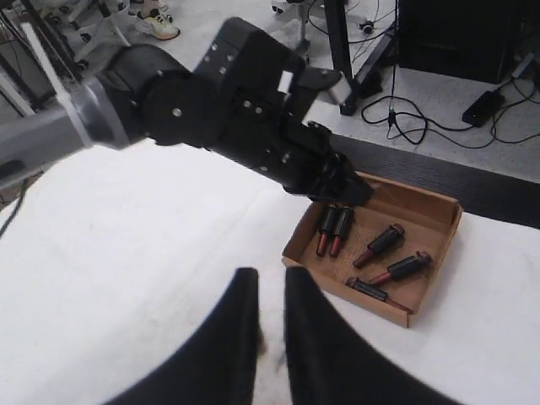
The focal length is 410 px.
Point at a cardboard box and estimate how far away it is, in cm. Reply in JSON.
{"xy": [430, 215], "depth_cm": 51.4}
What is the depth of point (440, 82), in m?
1.79
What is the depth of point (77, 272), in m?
0.60
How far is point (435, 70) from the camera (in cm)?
183.5
